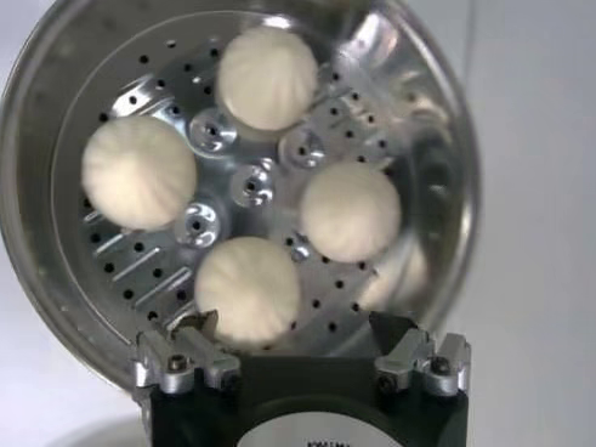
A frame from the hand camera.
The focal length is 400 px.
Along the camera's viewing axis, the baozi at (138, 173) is 9.5 in out.
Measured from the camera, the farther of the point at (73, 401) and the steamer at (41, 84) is the point at (73, 401).
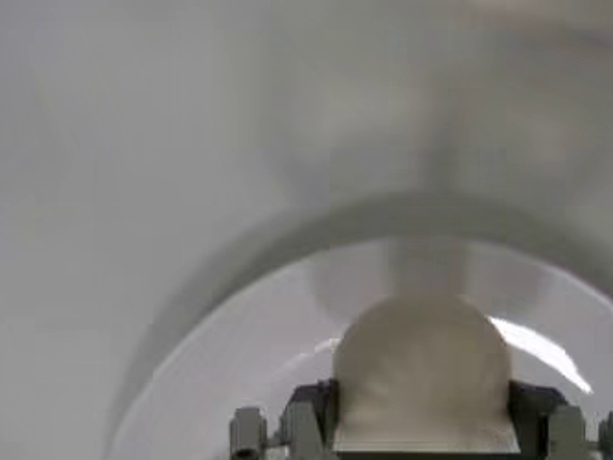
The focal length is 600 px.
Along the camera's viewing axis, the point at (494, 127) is 12.1 in out.
